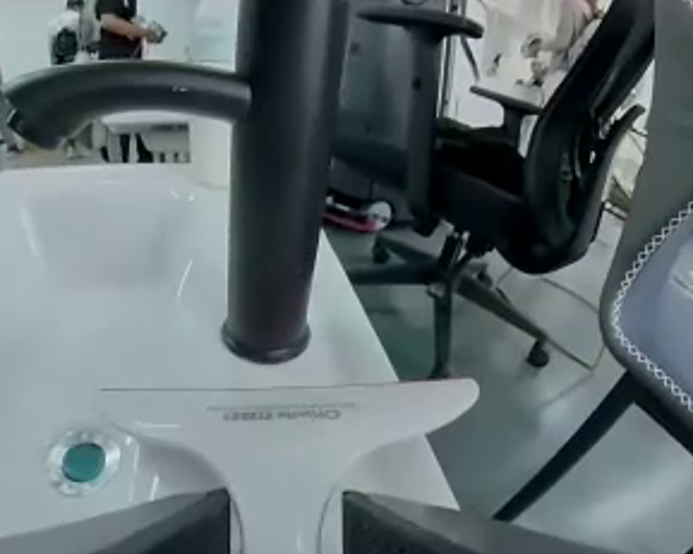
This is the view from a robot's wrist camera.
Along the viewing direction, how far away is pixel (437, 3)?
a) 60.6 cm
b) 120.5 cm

b

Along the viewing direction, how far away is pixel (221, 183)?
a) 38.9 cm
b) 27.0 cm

a

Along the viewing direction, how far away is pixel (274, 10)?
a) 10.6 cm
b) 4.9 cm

a

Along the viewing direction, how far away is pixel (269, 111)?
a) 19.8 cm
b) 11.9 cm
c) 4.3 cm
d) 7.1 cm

b

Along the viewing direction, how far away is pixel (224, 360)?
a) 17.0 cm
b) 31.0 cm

a

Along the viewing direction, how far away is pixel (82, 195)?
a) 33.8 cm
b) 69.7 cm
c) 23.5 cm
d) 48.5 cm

a

